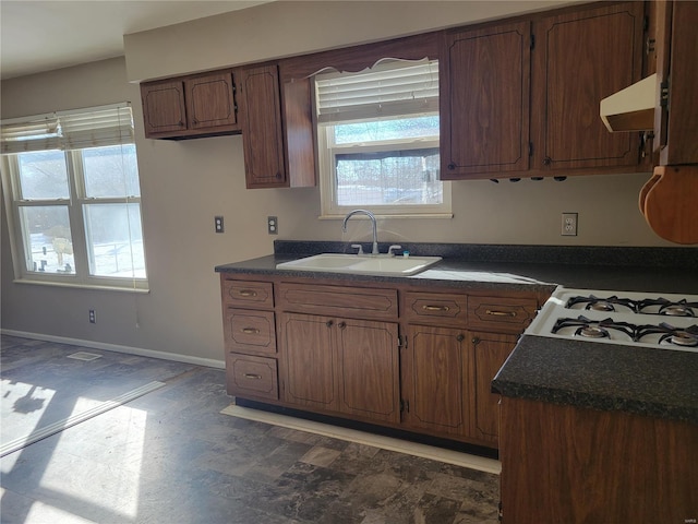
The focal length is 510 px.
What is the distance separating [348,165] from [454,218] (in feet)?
2.57

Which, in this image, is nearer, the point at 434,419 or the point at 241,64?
the point at 434,419

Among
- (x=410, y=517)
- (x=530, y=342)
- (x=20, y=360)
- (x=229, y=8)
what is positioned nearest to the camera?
(x=530, y=342)

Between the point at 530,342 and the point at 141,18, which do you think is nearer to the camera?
the point at 530,342

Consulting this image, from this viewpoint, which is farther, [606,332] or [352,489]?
[352,489]

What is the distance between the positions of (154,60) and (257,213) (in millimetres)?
1192

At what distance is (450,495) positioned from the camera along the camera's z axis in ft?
7.18

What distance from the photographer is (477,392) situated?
237cm

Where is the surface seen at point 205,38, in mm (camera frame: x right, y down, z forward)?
(-886, -1378, 3154)

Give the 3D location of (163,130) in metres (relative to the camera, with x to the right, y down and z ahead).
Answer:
(-1.25, -0.88, 3.43)

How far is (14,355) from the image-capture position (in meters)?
4.43

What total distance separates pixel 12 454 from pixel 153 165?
218cm

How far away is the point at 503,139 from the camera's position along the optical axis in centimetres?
244

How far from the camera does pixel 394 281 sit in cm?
249

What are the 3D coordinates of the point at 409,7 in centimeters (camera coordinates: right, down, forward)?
(30, -126, 252)

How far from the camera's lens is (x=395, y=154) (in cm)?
309

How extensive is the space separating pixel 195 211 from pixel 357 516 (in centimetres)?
254

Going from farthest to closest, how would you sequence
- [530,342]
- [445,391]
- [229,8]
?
1. [229,8]
2. [445,391]
3. [530,342]

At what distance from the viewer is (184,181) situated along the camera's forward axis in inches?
150

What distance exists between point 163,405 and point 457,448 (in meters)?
1.86

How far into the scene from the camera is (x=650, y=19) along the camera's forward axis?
207cm

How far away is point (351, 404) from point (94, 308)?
2918 millimetres

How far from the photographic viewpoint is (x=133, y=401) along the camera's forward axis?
10.9ft
